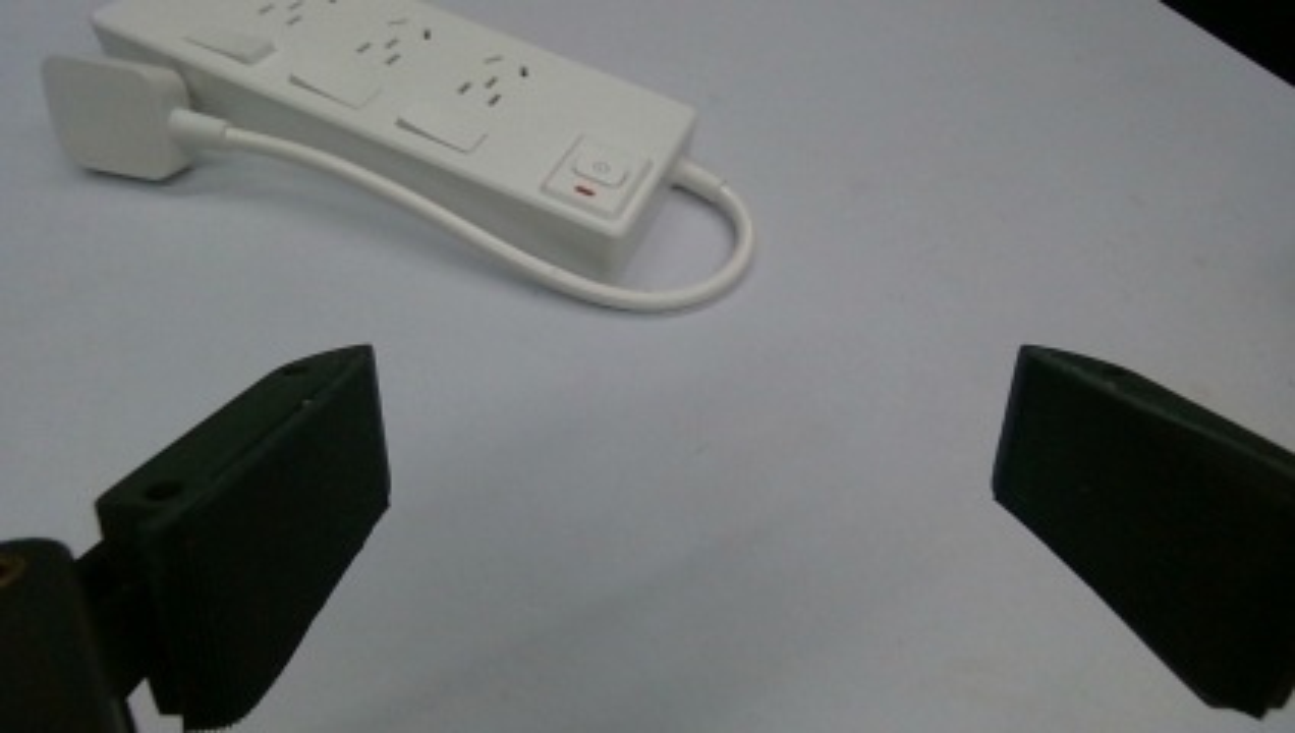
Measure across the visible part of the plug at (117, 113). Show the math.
True span ≈ 3.7 cm
Edge pixels: (113, 173), (121, 61)
Span in the image = √((121 - 113)² + (173 - 61)²) = 112 px
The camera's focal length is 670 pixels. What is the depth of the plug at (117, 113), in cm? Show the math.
Distance from the camera = focal length × true span / span in the image = 670 × 3.7 / 112 = 22.1 cm
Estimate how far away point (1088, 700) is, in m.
0.183
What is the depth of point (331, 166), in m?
0.222
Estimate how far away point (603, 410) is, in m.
0.209
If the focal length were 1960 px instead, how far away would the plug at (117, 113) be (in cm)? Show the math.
Distance from the camera = focal length × true span / span in the image = 1960 × 3.7 / 112 = 64.8 cm
